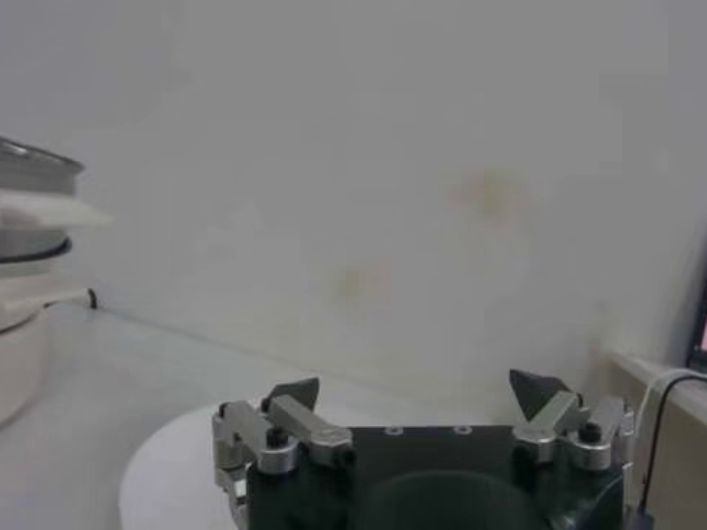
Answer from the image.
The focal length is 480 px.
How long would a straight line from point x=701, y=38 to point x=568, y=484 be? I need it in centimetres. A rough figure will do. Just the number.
77

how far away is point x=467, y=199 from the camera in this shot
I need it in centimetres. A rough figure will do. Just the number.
68

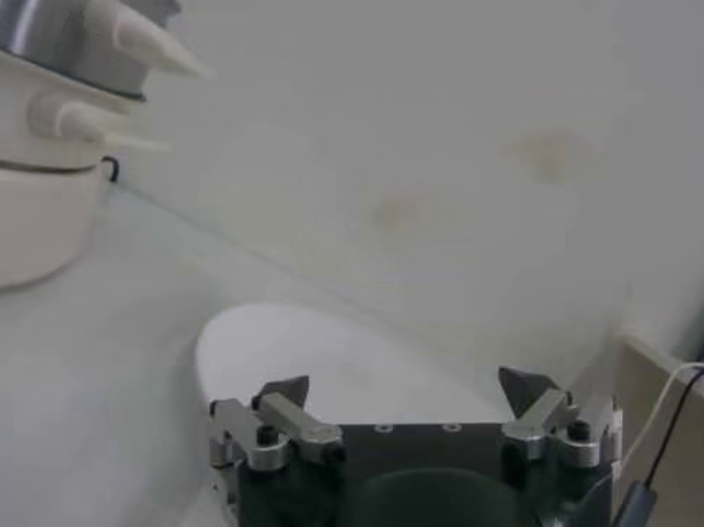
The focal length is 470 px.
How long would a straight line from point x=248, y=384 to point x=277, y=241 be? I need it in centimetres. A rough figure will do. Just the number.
35

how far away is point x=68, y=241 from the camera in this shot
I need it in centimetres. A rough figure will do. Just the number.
36

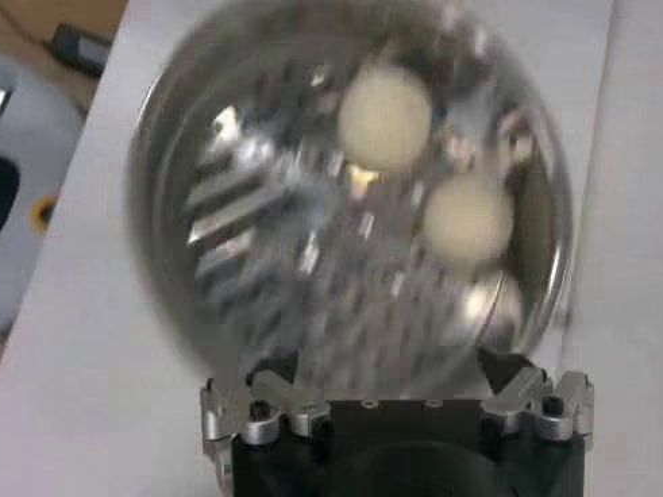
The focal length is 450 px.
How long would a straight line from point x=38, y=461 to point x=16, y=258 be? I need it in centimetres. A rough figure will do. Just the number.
60

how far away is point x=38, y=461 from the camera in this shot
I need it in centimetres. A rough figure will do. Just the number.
42

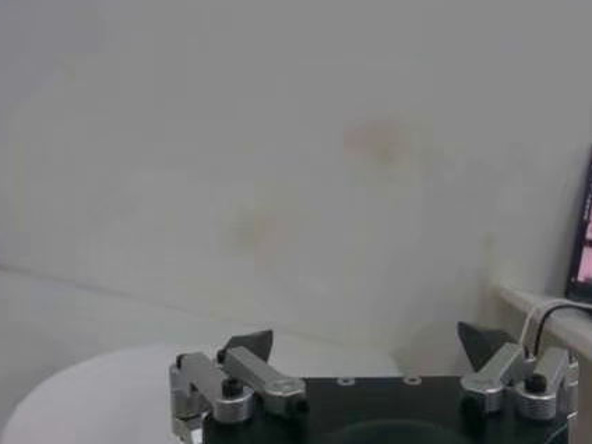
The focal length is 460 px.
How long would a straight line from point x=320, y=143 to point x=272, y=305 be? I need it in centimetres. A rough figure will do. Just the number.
26

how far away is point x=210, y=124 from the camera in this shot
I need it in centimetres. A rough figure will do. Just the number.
69

